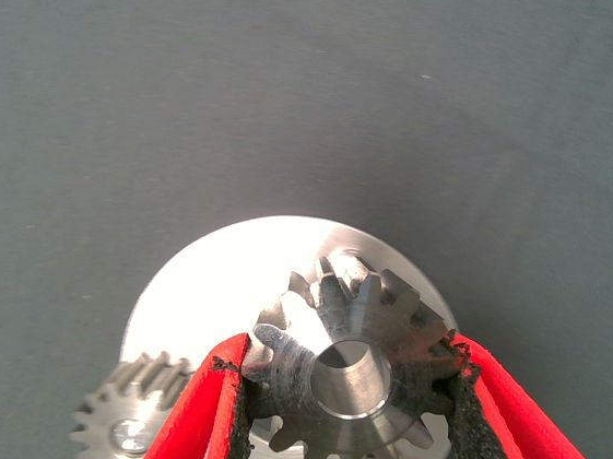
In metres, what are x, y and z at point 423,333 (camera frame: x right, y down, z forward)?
(0.022, 0.020, 0.080)

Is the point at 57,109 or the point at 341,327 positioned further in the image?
the point at 57,109

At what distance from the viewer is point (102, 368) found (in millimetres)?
169

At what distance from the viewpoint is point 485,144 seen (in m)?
0.160

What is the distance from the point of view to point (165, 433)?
65mm

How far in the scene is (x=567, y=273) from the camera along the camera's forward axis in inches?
6.49

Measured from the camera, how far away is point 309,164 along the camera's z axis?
0.160 m

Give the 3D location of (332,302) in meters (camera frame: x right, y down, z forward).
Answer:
(0.005, 0.014, 0.079)

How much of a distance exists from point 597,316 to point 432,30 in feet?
0.428

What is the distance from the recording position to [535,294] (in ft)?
0.544

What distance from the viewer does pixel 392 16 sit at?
6.11 inches

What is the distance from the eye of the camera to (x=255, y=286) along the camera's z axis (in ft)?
0.523

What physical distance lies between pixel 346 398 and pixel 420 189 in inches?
4.06

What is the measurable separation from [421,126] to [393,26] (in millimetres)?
38

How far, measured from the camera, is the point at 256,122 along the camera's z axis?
15.8cm

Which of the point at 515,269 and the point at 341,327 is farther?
the point at 515,269

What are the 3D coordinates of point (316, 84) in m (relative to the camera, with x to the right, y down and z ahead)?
(0.004, -0.054, 0.158)

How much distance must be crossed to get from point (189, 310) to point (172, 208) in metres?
0.040

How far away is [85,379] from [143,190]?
0.268 ft

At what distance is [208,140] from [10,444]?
0.154 meters
